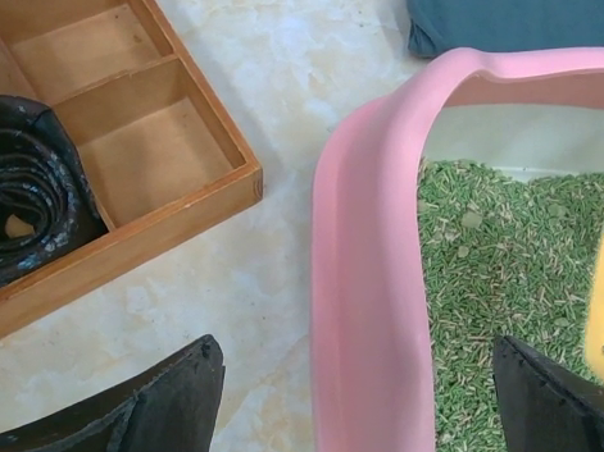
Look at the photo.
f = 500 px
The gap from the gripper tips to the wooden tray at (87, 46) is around 314 mm.
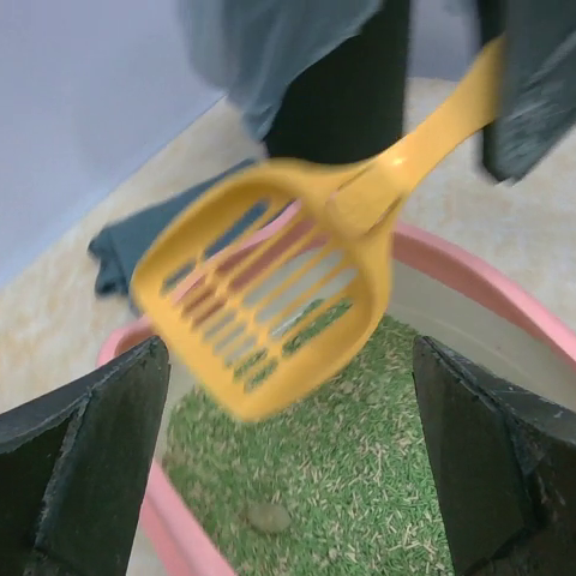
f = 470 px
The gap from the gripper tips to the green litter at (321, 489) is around 230 mm.
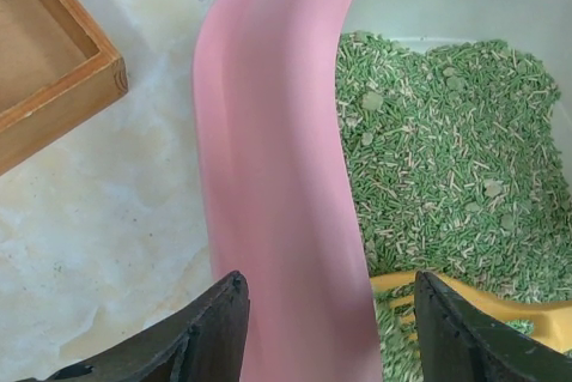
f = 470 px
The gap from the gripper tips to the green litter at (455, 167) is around 160 mm.
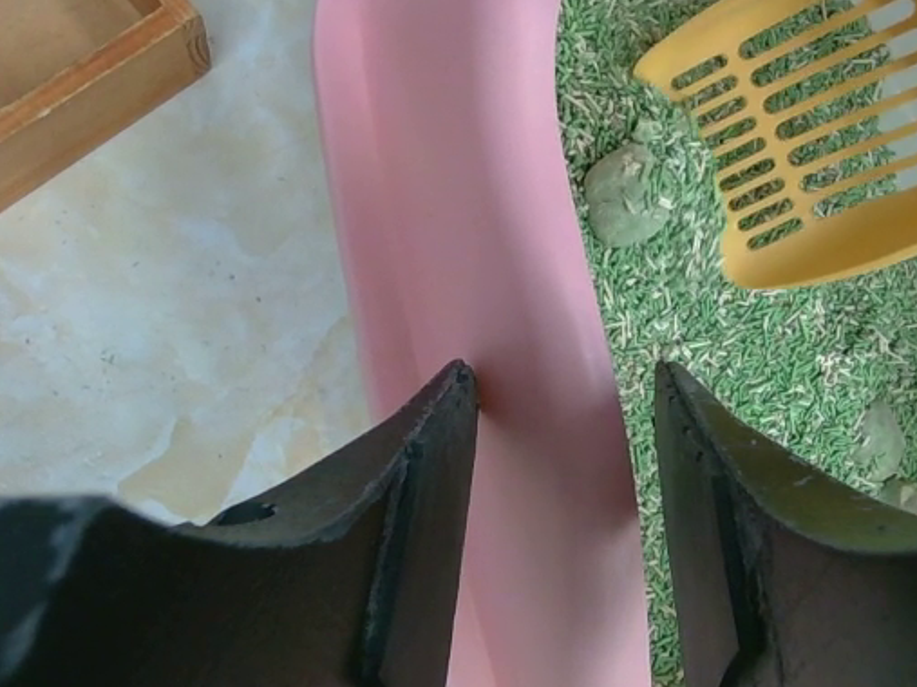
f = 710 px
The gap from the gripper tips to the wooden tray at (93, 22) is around 194 mm.
